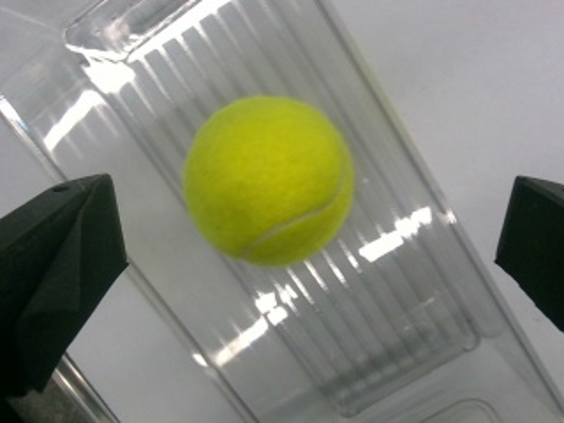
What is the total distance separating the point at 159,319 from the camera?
20.9 cm

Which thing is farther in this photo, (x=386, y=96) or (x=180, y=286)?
(x=180, y=286)

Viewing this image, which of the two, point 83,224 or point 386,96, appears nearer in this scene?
point 83,224

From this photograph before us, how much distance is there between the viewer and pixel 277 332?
0.209m

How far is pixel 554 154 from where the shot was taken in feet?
0.607

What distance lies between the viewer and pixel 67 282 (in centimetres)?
7.1

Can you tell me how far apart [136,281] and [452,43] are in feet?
0.648

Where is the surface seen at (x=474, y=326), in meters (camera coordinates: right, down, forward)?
(0.106, 0.063, 0.205)

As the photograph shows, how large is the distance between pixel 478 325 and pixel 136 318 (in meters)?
0.187

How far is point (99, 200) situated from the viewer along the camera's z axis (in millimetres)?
81

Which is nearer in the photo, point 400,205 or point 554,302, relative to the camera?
point 554,302

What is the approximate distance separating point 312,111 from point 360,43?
4.5 cm

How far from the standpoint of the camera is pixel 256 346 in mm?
211

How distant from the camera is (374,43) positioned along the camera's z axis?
177 millimetres

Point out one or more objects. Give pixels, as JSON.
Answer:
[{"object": "clear plastic tray", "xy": [413, 291]}]

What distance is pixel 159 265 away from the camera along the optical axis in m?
0.203

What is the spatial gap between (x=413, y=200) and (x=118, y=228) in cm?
14.7

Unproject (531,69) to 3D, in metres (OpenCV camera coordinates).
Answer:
(0.119, -0.068, 0.177)
